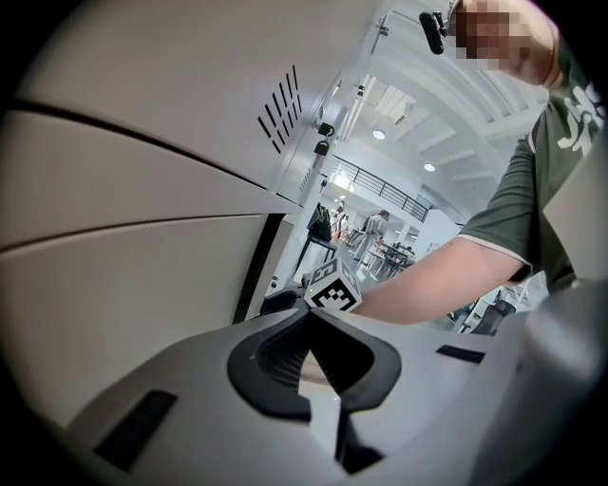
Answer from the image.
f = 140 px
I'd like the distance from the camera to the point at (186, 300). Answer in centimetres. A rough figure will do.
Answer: 8 cm.
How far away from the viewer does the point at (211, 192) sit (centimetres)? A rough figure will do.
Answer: 7 cm.
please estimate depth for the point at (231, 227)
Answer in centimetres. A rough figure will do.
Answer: 12 cm.
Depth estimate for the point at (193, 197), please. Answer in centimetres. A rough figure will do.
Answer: 6 cm.
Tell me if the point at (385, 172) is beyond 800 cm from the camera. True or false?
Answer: False.
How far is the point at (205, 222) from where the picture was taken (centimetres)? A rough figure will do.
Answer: 8 cm.
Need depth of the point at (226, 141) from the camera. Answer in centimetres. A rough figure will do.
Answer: 6 cm.
